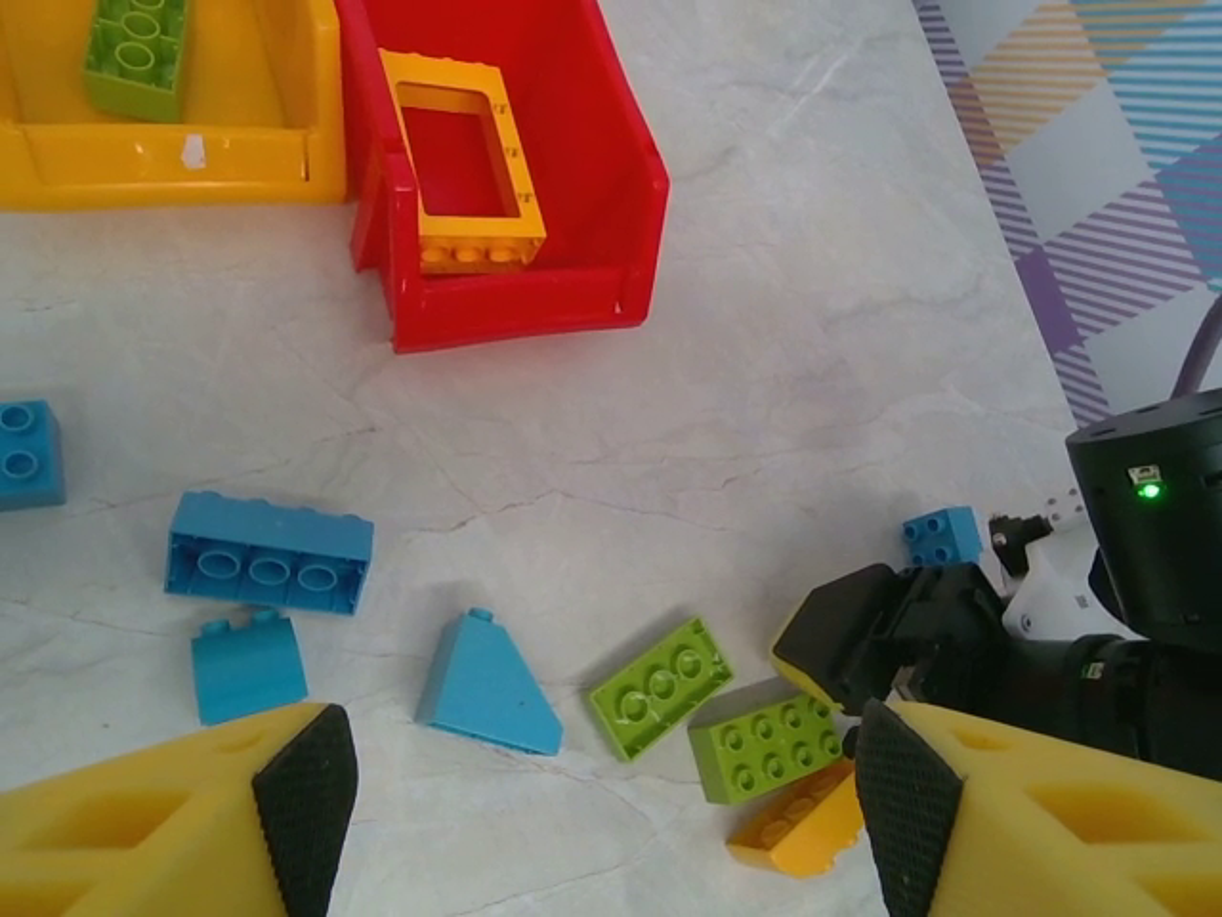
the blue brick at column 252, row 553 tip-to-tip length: 63 millimetres
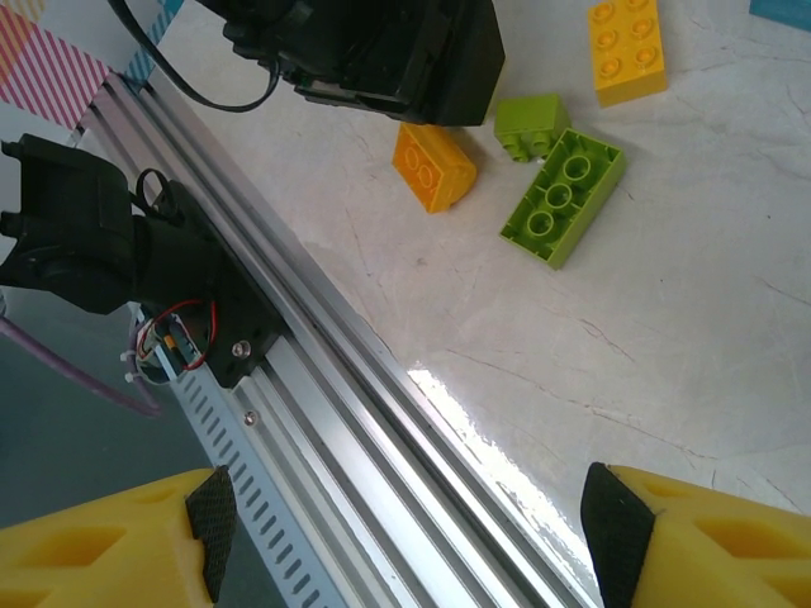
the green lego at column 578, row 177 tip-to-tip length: 62 millimetres
